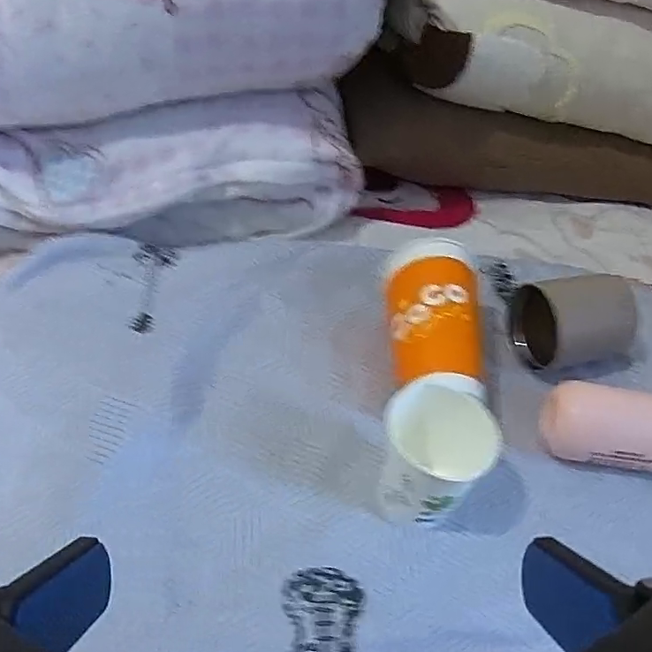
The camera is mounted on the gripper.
Operator: If this photo were mirrored by mistake, on which side of the pink bottle @ column 602, row 425 would the white paper cup @ column 441, row 433 appear, right or left?
Robot: right
Operator: After turning the image 90 degrees counterclockwise, is the pink bottle @ column 602, row 425 above or below the orange cup @ column 431, row 277?
Robot: above
Operator: Suppose a haze effect is added that grows stronger toward the top of the picture; which of the white paper cup @ column 441, row 433 or the orange cup @ column 431, row 277 looks hazier?
Robot: the orange cup
